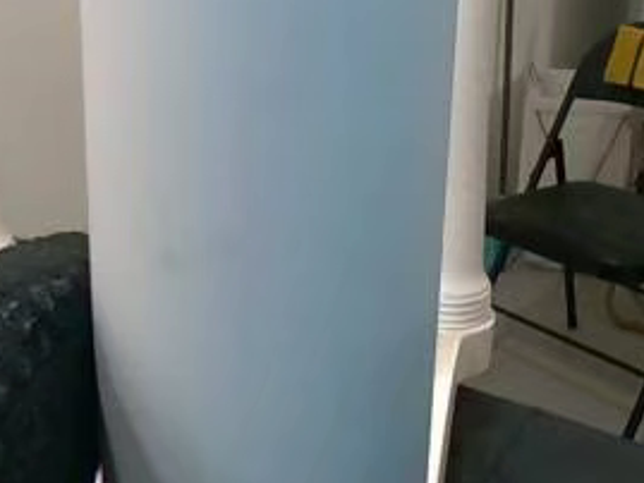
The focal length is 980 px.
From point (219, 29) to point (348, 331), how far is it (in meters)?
0.026

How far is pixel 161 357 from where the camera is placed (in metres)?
0.080

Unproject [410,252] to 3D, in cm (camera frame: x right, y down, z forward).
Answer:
(0.8, 0.1, 8.3)

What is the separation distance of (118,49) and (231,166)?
13 mm

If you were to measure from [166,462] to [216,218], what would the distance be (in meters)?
0.022

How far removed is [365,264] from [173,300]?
0.61 inches

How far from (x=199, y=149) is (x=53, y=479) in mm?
29

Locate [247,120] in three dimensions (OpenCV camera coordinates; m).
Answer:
(-0.006, -0.009, 0.073)

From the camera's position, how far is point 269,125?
0.239 ft

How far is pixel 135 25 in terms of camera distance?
7.4cm

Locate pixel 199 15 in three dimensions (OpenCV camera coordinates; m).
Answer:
(-0.009, -0.017, 0.071)

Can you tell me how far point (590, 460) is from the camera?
59.3cm

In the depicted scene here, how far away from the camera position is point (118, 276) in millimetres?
80

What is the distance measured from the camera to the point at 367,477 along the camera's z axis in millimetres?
85

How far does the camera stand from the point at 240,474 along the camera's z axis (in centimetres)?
8.1

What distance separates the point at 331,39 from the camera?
7.2cm

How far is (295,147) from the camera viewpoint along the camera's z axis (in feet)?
0.242
